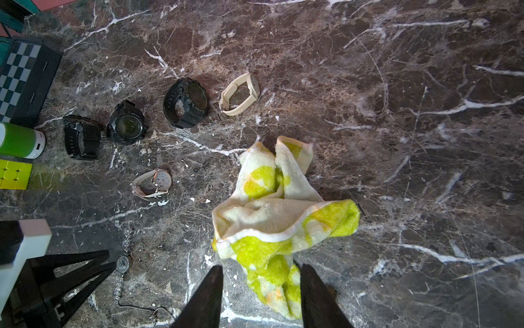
Input: camera frame is x right, y down, z forward. where is the white-strapped watch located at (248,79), in cm?
Output: -1.6, -12.1, 26.6
